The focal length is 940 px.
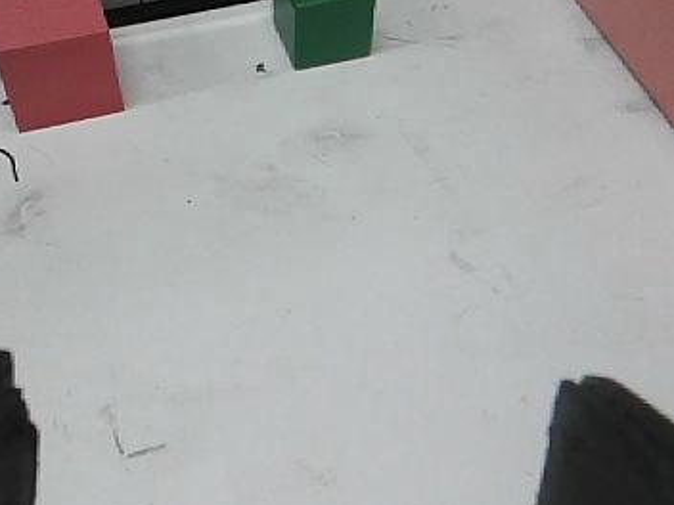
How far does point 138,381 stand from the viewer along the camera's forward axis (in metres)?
0.421

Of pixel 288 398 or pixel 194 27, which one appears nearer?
pixel 288 398

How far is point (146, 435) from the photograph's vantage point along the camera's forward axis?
406 mm

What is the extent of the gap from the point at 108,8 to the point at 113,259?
0.172 m

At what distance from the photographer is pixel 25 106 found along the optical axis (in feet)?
1.618

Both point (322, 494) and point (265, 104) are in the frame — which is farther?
point (265, 104)

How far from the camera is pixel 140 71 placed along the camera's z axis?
0.540 meters

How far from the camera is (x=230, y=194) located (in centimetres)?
48.9

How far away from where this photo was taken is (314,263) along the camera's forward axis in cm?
46.6

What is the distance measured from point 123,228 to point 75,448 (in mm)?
120

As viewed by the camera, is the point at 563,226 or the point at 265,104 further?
the point at 265,104

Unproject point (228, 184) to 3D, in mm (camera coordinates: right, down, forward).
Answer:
(-57, -36, 494)

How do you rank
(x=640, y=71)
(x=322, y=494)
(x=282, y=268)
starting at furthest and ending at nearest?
(x=640, y=71) → (x=282, y=268) → (x=322, y=494)

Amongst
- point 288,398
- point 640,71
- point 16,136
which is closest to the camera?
point 288,398

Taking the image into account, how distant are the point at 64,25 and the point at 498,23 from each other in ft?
0.855

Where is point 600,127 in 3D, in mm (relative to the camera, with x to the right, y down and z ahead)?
(146, -70, 526)

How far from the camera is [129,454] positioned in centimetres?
40.1

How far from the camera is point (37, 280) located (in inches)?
17.79

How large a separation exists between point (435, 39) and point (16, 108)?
247 millimetres

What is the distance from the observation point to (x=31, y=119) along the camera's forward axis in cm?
50.2

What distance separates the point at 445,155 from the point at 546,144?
0.187 feet

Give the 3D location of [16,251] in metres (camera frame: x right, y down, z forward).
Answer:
(-0.159, -0.001, 0.461)
